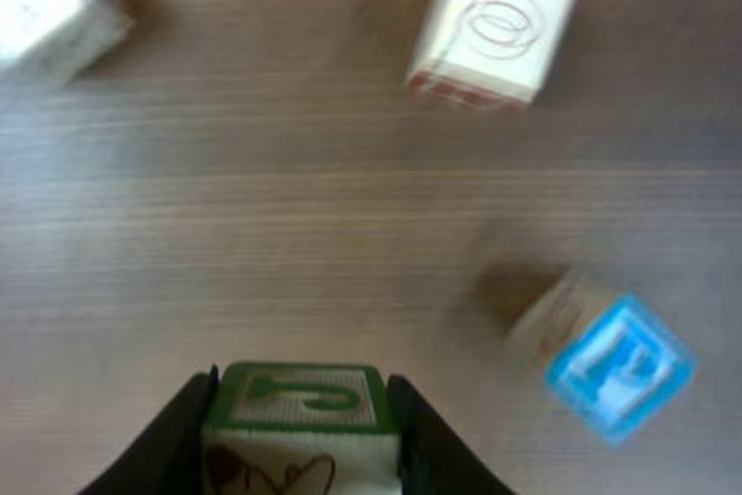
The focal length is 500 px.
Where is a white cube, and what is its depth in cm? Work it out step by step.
Pixel: (503, 2)
Opposite edges: (431, 9), (555, 52)
Size in pixels = sqrt((555 - 431)^2 + (52 - 9)^2) = 131 px
Physical size: about 3.3 cm
Depth = focal length * physical size / size in pixels = 500 * 3.3 / 131 = 12.6 cm
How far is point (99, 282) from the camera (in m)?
0.171
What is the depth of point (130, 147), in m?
0.166
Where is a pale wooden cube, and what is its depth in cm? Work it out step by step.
Pixel: (300, 433)
Opposite edges: (204, 428), (394, 428)
Size in pixels = 394 - 204 = 190 px
Physical size: about 2.8 cm
Depth = focal length * physical size / size in pixels = 500 * 2.8 / 190 = 7.4 cm
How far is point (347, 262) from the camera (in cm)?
16.6
